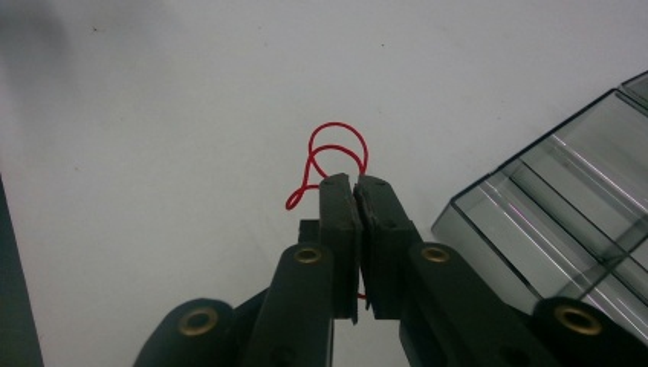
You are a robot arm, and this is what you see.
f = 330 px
Q: Work out how far the spot at (307, 256) is from the spot at (28, 40). Use centimetres. A rough figure will do. Number only.
A: 32
Q: Is the spot at (336, 268) or is the spot at (483, 129) the farther one from the camera?
A: spot at (483, 129)
Q: Need the farther of the spot at (307, 256) and the spot at (309, 159) from the camera.
A: spot at (309, 159)
Q: Tell me the distance between the camera and the spot at (379, 153). Use centimetres. A rough figure will do. Number only.
A: 21
Q: depth check: the spot at (28, 40) beyond the spot at (281, 139)?
A: Yes.
